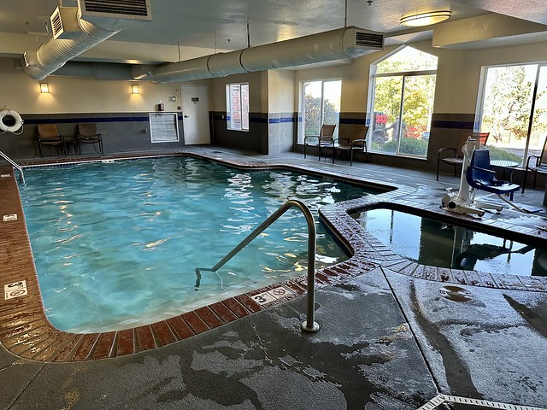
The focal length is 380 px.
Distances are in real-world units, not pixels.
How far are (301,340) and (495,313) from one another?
47.9 inches

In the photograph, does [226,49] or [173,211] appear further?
[226,49]

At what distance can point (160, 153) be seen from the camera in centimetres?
1023

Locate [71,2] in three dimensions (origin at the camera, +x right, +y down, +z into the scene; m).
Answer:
(-2.30, -2.31, 4.29)

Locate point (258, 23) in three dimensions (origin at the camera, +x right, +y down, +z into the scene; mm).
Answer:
(-239, -2905, 6039)

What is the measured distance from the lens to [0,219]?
13.7ft

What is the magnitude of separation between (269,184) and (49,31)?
13.3 ft

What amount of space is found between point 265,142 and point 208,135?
3208 mm

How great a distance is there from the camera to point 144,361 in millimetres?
1799

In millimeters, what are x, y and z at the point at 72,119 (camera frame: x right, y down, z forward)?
(-5494, -2344, 10305)

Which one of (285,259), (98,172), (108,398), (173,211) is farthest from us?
(98,172)

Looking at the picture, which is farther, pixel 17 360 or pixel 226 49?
pixel 226 49

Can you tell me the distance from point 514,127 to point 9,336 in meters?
7.20

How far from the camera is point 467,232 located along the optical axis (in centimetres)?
414

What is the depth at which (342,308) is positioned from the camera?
7.50ft

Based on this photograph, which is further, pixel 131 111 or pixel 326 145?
pixel 131 111

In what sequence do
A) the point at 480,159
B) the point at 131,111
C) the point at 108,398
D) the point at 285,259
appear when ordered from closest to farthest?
the point at 108,398 < the point at 285,259 < the point at 480,159 < the point at 131,111

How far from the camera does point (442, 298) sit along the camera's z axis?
243cm

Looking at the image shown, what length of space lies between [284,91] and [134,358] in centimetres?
922

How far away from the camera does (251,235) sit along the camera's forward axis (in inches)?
96.8

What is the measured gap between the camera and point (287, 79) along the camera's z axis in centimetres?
1015

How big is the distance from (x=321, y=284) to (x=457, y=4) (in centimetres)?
435

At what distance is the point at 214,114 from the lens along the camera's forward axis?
12.4 meters
